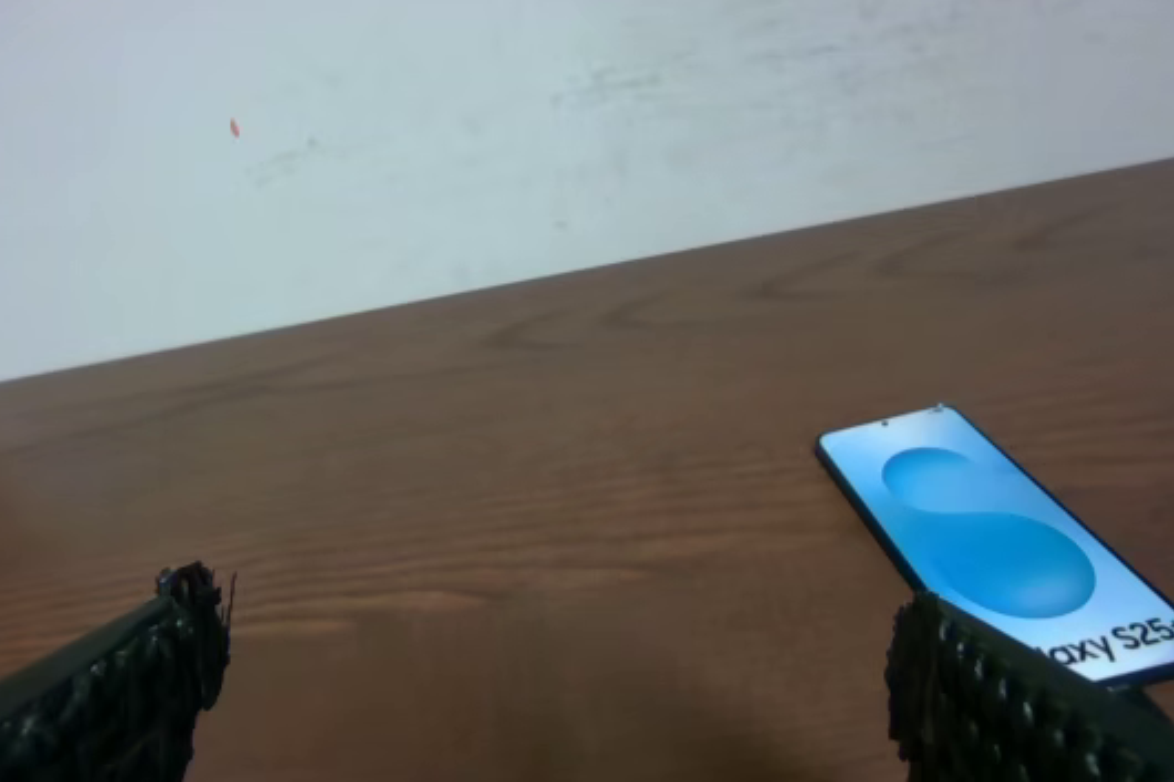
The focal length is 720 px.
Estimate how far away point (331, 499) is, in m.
0.405
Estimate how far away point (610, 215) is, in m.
0.599
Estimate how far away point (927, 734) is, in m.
0.088
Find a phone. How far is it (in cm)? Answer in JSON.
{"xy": [984, 541], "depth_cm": 29.1}
